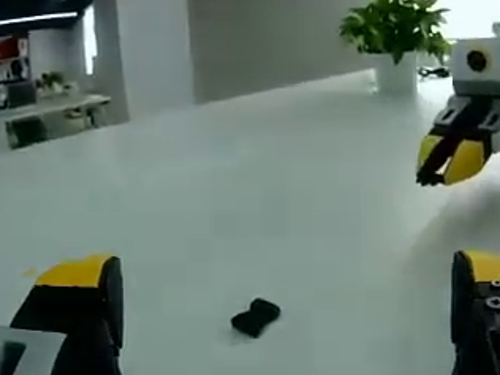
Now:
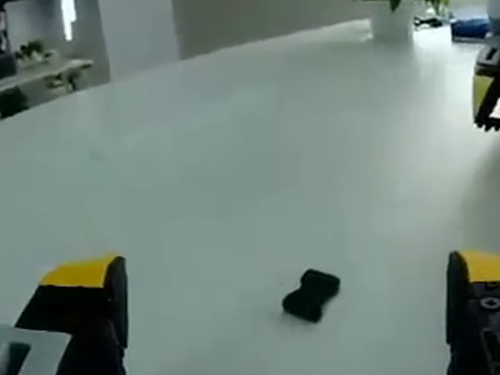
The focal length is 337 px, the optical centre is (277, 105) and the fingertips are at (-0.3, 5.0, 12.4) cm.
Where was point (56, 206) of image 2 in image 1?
[64, 228]
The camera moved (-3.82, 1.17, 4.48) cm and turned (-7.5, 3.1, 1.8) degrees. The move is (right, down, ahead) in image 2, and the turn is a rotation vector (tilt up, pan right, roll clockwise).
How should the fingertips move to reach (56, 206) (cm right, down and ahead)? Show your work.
Same point in image 1: (64, 228)
Lens distortion: too large to triangulate
Estimated depth ≈ 26.2 cm
Right of the camera ≈ -21.3 cm
Down from the camera ≈ 9.7 cm
From the fingertips = (right, down, depth) − fingertips = (-21.3, 9.7, 26.2) − (-0.3, 5.0, 12.4) = (-21.0, 4.7, 13.8) cm
Between the fingers? no
